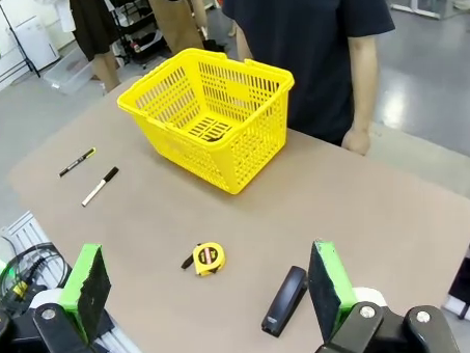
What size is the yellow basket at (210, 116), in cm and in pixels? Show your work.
Real span ~ 31.7 cm
Edge pixels: (166, 158), (260, 63)
Span in pixels = sqrt((260 - 166)**2 + (158 - 63)**2) = 134 px
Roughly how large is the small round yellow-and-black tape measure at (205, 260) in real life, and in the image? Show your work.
Real span ~ 6.9 cm
Edge pixels: (196, 272), (219, 244)
Span in pixels = sqrt((219 - 196)**2 + (272 - 244)**2) = 36 px
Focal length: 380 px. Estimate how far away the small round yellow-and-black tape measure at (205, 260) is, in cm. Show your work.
Distance from the camera = focal length * real span / span in pixels = 380 * 6.9 / 36 = 72.8 cm
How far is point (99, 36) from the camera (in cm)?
244.6
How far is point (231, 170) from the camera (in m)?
0.737
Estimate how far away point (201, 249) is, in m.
0.699
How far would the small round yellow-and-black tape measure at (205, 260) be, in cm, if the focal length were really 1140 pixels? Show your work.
Distance from the camera = focal length * real span / span in pixels = 1140 * 6.9 / 36 = 218.5 cm
